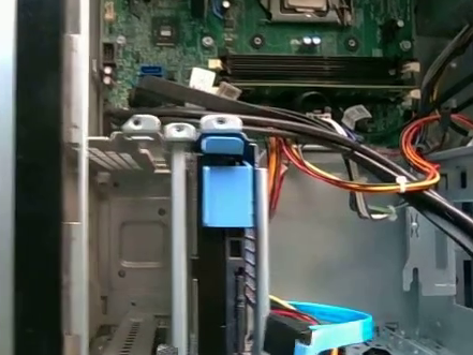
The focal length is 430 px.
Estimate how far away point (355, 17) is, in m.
0.332
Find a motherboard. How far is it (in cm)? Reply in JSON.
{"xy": [245, 8], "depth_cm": 32.8}
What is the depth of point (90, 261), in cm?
29.2
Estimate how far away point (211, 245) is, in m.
0.184
